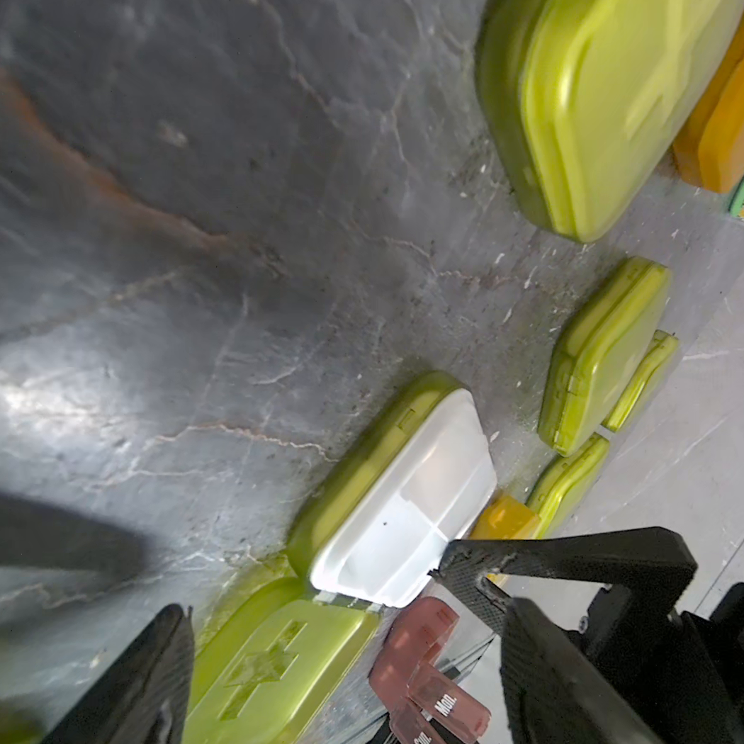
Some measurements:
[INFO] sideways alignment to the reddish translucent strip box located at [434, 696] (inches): right 1.8
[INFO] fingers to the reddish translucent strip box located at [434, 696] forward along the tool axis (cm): 8.6
